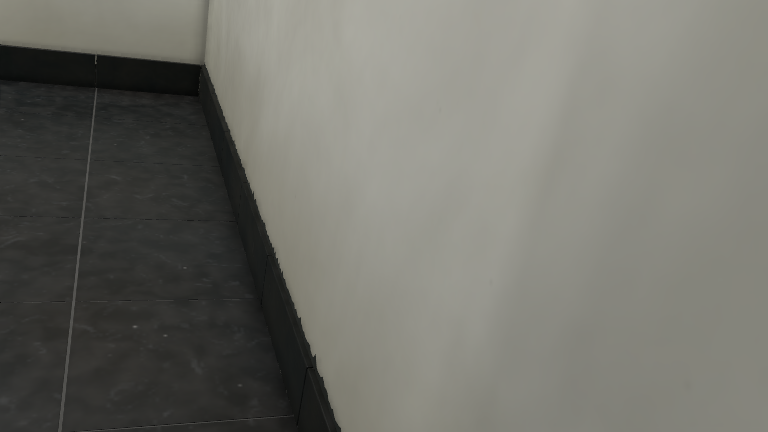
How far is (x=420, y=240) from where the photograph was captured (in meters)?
0.615

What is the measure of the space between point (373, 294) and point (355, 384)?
113 millimetres

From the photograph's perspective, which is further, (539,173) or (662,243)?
(539,173)

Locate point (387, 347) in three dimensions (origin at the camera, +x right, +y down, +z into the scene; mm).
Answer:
(3, 126, 681)

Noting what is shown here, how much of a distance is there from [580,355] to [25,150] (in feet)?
5.026

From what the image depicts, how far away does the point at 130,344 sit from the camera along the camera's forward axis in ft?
3.449

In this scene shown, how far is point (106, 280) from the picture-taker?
3.911 feet

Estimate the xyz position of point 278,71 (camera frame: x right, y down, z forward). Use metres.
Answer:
(-0.174, -0.239, 1.172)

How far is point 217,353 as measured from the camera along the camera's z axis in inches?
42.12

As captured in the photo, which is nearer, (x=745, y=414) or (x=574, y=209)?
(x=745, y=414)

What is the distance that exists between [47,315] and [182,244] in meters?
0.315

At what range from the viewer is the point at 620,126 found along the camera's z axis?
376 mm

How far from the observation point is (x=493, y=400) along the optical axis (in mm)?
492

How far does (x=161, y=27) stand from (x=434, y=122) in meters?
1.708

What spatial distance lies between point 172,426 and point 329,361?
9.31 inches

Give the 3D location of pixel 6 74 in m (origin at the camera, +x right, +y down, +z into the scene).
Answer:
(-1.065, -0.399, 1.999)

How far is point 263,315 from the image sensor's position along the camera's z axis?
46.59 inches

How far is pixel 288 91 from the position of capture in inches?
43.32

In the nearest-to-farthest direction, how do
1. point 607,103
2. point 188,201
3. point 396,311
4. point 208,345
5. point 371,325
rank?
point 607,103 → point 396,311 → point 371,325 → point 208,345 → point 188,201

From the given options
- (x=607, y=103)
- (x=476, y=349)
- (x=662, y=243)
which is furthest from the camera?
(x=476, y=349)

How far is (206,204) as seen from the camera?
59.98 inches

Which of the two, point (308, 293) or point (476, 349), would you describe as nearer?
point (476, 349)

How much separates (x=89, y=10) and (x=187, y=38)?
27.5cm
